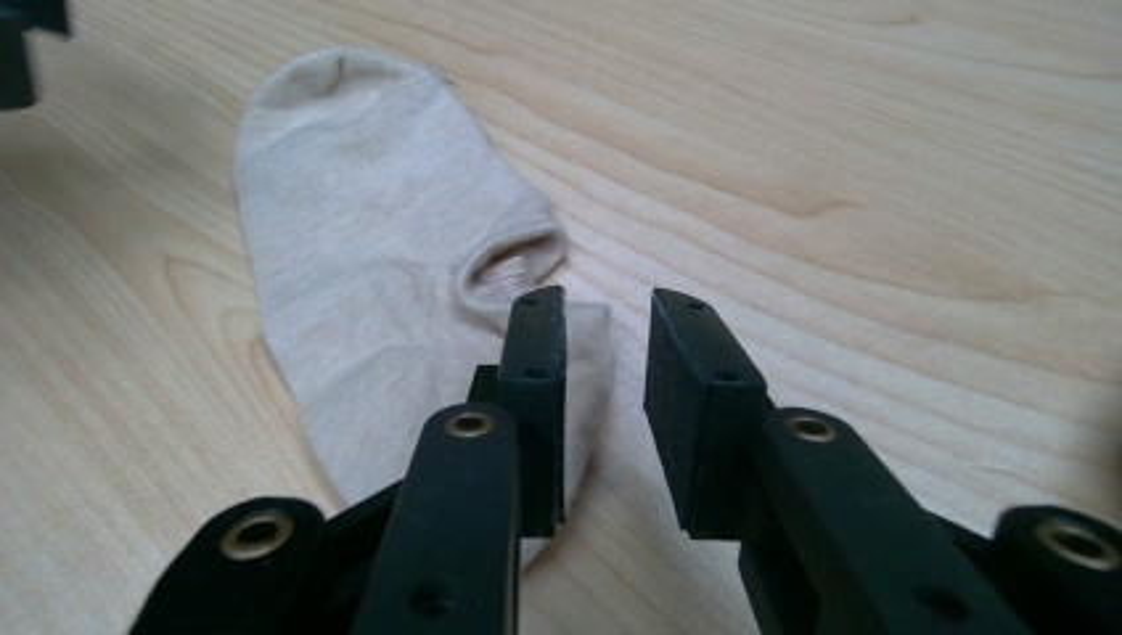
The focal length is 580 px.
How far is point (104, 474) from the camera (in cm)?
13.5
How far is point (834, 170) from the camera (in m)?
0.168
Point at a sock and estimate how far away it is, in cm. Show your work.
Pixel: (403, 234)
Edge pixels: (262, 312), (522, 182)
Span in the image = sqrt((522 - 262)^2 + (312 - 182)^2) = 291 px
Actual span ≈ 8.1 cm
Depth = focal length * actual span / span in the image = 580 * 8.1 / 291 = 16.1 cm
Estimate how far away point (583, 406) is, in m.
0.127
